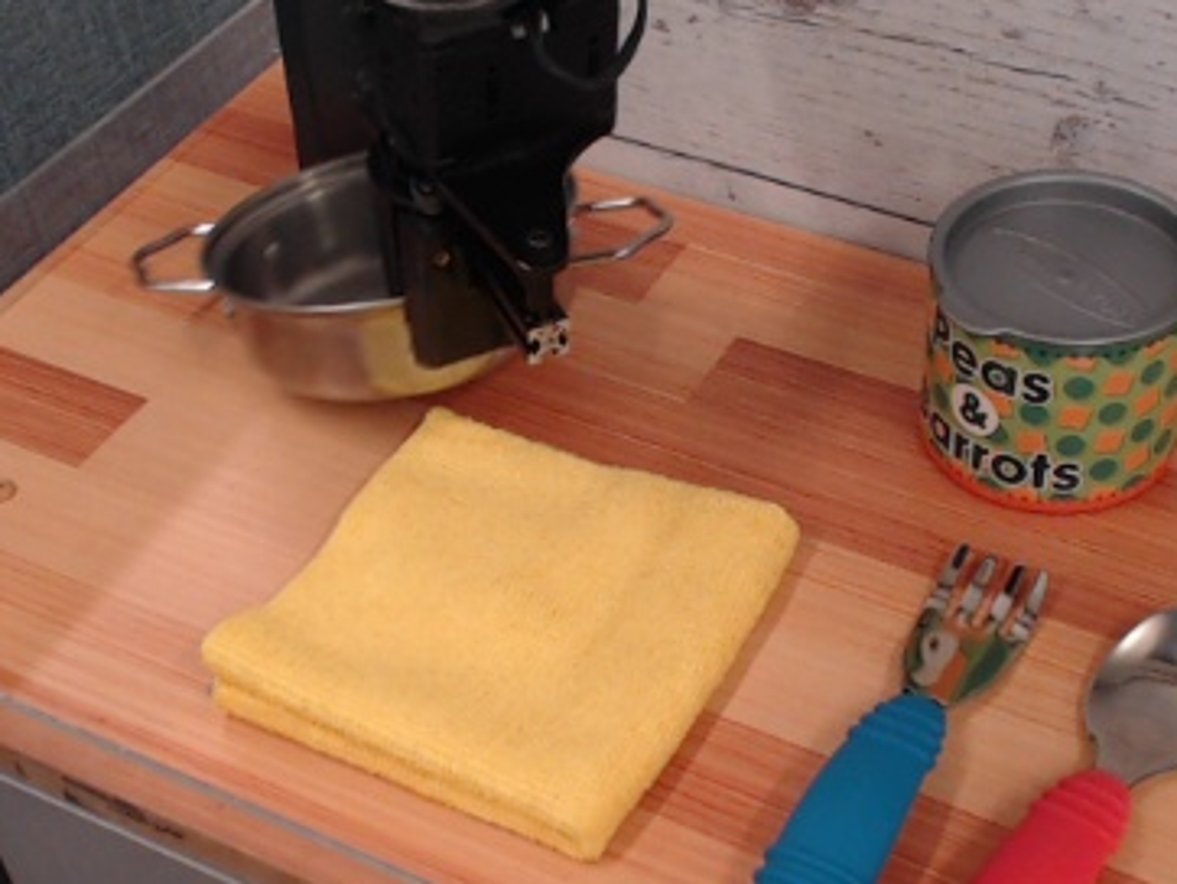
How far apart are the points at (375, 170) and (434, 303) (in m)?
0.04
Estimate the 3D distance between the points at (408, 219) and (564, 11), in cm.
7.3
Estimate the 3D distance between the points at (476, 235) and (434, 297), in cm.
2.0
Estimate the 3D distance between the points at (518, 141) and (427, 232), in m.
0.03
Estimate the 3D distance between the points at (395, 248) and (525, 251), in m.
0.07
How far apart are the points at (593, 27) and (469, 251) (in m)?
0.06
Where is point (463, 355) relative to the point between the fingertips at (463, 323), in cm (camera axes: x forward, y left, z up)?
-0.8, -0.1, -0.9
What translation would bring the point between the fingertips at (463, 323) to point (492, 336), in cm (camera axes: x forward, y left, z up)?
-0.8, -0.8, -0.4
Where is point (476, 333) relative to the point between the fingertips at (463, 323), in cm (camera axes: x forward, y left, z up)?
-1.2, -0.5, -0.4
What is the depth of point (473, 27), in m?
0.41
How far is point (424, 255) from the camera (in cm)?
45.0
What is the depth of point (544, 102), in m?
0.43
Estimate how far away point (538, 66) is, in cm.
42.6
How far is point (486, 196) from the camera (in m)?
0.43
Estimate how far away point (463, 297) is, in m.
0.46
